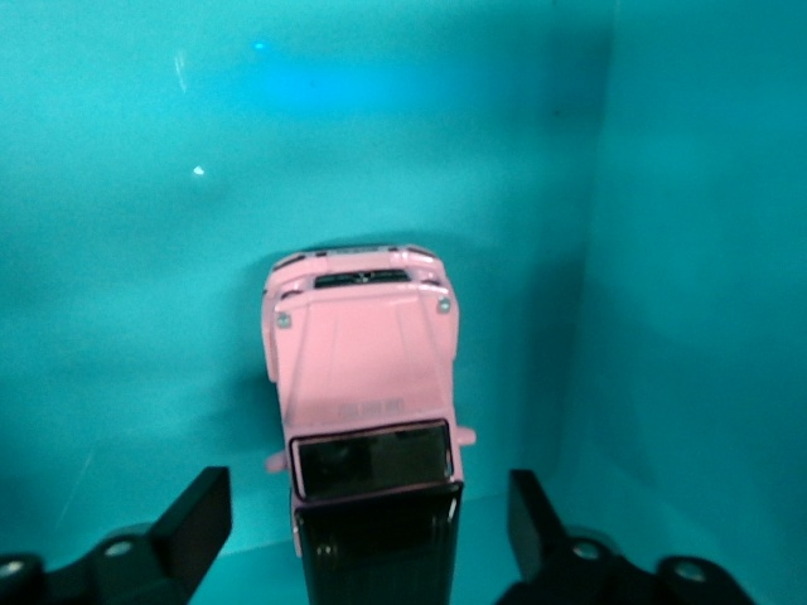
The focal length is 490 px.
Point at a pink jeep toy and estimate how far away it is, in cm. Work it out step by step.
Position in the image: (362, 320)
Opposite edges: (363, 246), (375, 556)
Apparent size = √((375 - 363)² + (556 - 246)²) = 310 px
True size ≈ 9.0 cm
Depth = focal length · true size / apparent size = 490 · 9.0 / 310 = 14.2 cm
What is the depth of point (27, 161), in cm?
12.1
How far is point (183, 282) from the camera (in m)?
0.143
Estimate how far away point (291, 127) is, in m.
0.130
